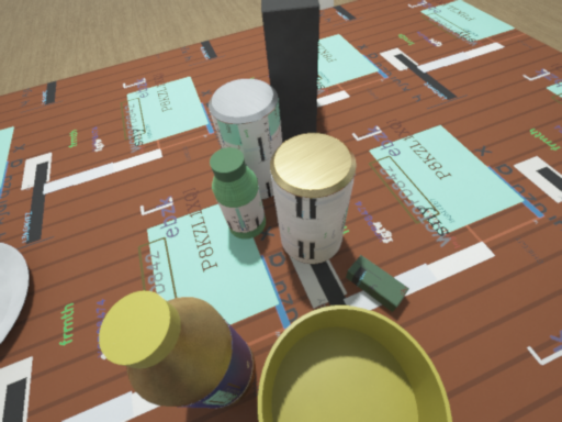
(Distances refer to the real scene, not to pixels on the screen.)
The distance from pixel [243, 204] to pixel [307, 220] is 7.3 centimetres.
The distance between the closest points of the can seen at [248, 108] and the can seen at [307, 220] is 3.8 centimetres.
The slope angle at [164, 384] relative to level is 64°.
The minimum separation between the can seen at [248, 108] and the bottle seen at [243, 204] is 0.8 centimetres.
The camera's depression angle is 55°.
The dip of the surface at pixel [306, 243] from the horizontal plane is 90°.
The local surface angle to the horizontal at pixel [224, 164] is 0°.
